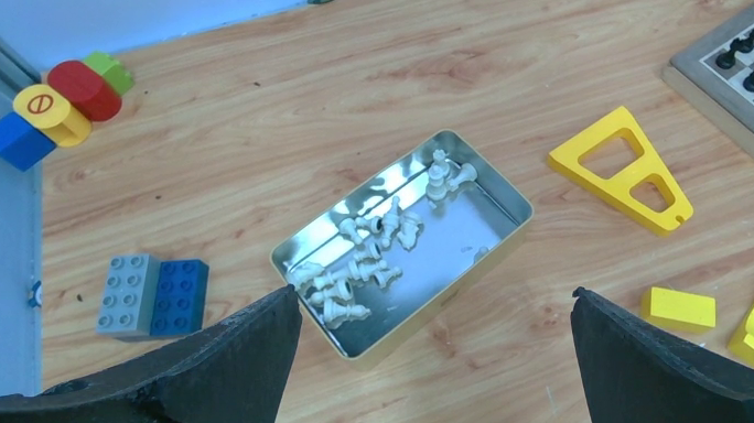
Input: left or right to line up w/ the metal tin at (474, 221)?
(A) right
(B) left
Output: (A)
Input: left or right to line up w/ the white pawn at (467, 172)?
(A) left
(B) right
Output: (B)
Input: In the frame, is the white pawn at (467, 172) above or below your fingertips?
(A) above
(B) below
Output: (A)
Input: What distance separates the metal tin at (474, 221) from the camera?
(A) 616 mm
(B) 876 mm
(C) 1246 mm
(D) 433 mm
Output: (D)
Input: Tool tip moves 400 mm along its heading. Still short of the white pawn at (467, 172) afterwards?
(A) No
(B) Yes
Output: (A)
